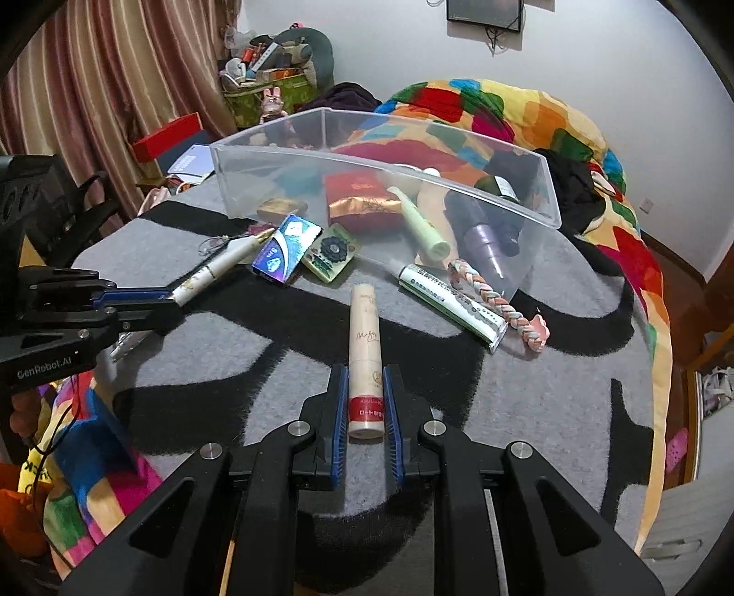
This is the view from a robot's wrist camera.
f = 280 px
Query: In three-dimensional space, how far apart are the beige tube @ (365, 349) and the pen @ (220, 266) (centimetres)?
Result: ~11.2 centimeters.
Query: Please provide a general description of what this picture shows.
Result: A black gripper is positioned around a cream-coloured tube on a grey and black cloth, with a clear plastic container and various small items nearby, a second gripper at the left, and a colourful patchwork fabric in the background.
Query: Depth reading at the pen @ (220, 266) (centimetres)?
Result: ~16.9 centimeters.
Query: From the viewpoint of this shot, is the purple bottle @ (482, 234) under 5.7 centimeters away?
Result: No.
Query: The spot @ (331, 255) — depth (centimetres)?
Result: ~17.7 centimeters.
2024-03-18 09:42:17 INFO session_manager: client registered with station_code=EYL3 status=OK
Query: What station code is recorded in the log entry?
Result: The recorded station code is EYL3.
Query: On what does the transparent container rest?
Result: On a grey and black cloth
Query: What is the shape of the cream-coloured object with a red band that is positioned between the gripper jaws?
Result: A long, slender cylinder
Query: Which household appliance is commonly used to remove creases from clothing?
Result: An iron
